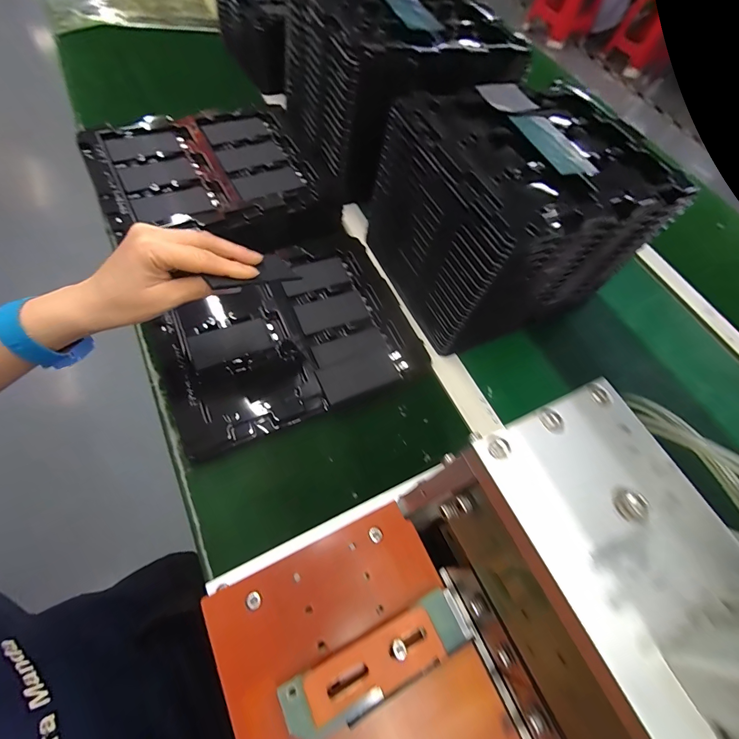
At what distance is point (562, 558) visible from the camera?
0.137m

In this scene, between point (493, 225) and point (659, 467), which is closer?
point (659, 467)

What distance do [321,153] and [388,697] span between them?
60.2 centimetres

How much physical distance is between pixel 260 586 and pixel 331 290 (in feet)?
1.074

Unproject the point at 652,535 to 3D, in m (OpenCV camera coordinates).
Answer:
(0.109, 0.064, 0.142)

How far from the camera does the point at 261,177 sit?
1.592 ft

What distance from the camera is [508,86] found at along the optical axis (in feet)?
1.424

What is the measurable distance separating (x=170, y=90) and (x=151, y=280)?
717 mm

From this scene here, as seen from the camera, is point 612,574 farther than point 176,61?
No

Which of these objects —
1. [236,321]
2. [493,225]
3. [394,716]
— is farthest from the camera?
[236,321]

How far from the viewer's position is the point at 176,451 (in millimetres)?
361

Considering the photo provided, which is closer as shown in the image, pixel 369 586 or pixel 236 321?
pixel 369 586

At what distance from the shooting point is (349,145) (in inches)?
19.27

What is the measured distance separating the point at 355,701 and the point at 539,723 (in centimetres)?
9.5

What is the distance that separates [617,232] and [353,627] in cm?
42.7

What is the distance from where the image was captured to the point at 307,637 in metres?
0.221

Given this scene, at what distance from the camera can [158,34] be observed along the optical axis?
2.374 ft

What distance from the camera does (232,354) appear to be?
15.58 inches

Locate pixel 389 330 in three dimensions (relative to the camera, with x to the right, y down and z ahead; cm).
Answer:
(2.5, -4.7, 44.5)

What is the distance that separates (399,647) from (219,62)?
0.996 m

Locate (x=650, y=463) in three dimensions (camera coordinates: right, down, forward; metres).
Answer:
(0.119, 0.040, 0.156)

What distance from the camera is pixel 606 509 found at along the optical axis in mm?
145

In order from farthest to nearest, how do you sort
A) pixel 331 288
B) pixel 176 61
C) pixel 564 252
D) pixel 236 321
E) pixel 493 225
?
pixel 176 61, pixel 331 288, pixel 236 321, pixel 564 252, pixel 493 225
